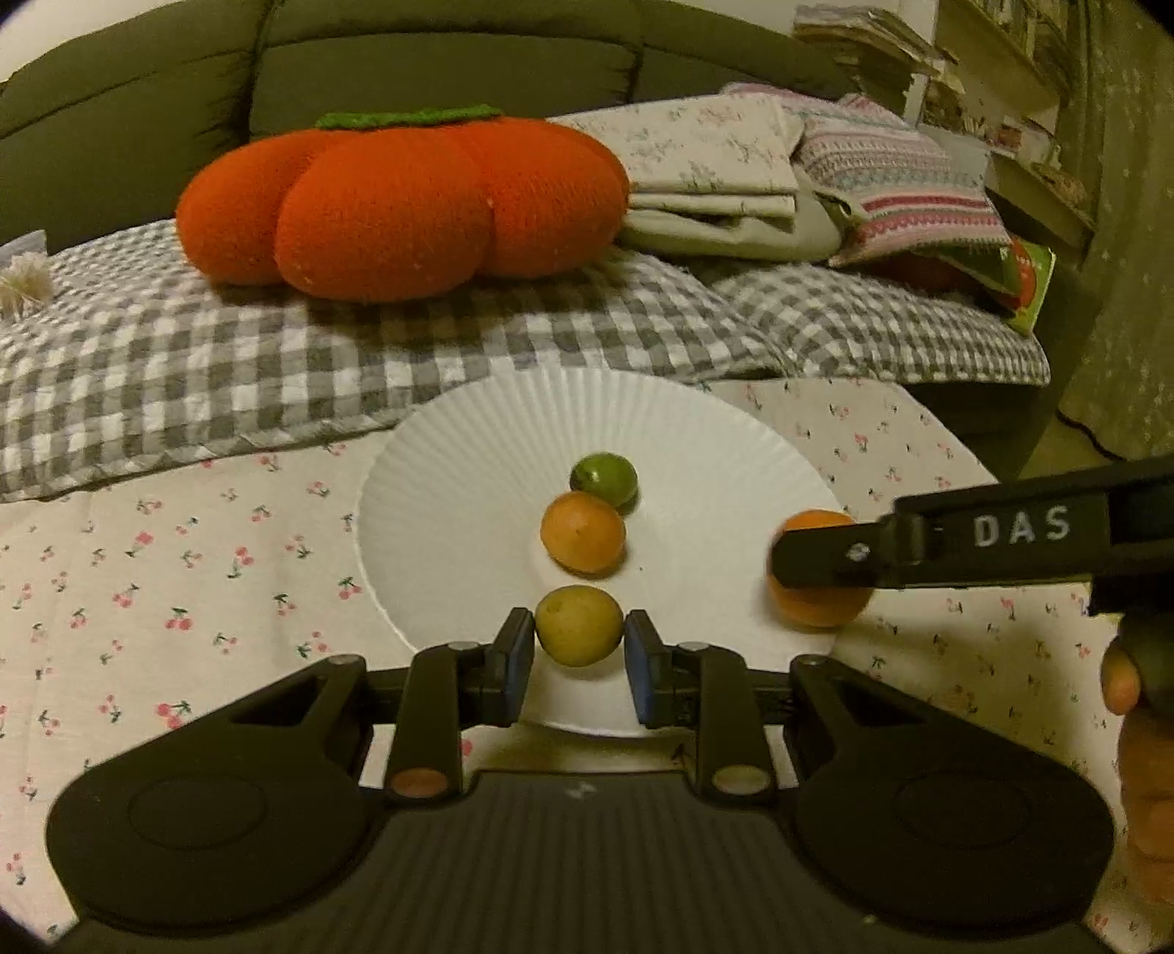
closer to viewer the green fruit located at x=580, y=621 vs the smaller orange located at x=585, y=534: green fruit
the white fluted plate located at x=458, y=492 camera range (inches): 10
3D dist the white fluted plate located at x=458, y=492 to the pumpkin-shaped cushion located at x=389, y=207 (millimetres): 164
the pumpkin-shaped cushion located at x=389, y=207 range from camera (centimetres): 26
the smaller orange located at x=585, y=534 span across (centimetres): 4
